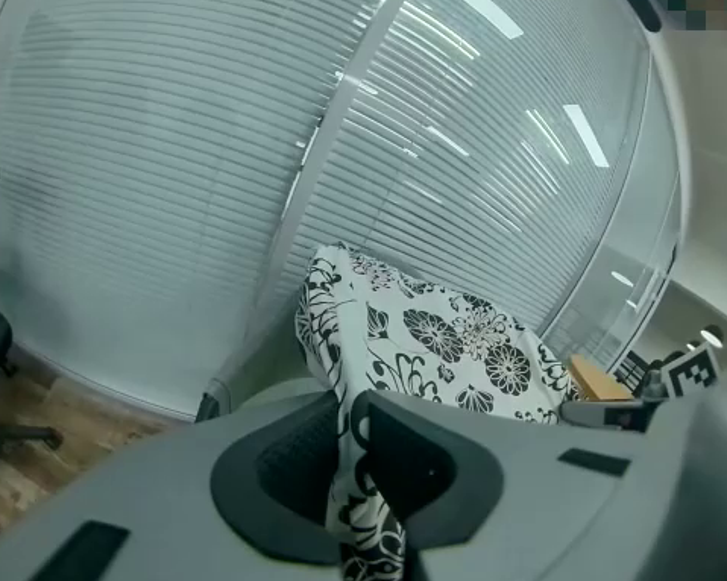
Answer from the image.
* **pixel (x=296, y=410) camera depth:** 8.2 centimetres.
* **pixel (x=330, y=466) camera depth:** 9.0 centimetres.
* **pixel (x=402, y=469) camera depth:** 7.3 centimetres.
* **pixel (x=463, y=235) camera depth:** 40.9 centimetres.
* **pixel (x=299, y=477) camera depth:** 7.0 centimetres.
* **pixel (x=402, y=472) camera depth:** 7.3 centimetres.
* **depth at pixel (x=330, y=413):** 9.1 centimetres.
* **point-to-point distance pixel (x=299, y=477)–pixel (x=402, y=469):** 3.8 centimetres.
